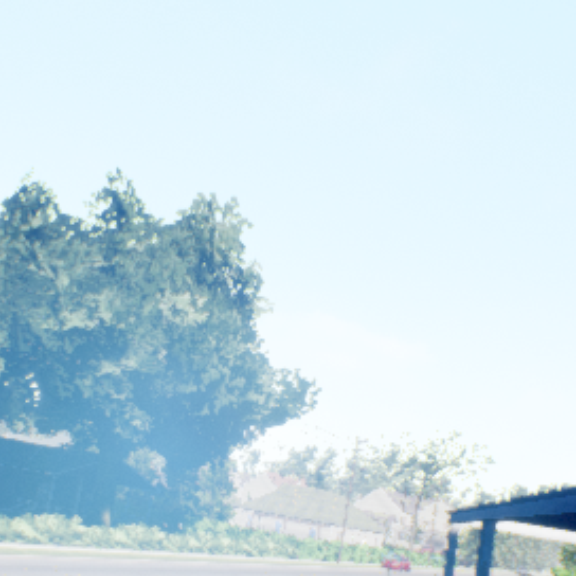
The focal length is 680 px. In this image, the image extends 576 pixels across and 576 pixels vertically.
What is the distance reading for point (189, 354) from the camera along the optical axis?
37570 mm

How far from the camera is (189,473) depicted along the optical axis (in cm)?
6554

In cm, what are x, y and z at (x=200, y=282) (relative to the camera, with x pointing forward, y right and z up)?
(4867, -644, -1)

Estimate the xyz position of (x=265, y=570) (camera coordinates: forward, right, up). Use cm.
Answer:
(3906, -141, -1741)

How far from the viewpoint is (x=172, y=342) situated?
39268 mm

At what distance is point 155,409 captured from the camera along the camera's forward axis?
131 ft

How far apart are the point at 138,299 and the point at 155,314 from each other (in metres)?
2.84

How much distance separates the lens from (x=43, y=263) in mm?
38018

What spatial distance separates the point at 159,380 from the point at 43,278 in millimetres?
8263

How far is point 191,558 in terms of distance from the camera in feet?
122

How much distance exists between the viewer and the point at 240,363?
39.0m

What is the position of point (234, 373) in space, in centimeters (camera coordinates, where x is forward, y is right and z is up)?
(3900, -327, -522)

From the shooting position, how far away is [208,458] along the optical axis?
45.2 metres

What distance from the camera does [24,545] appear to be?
28.5 meters
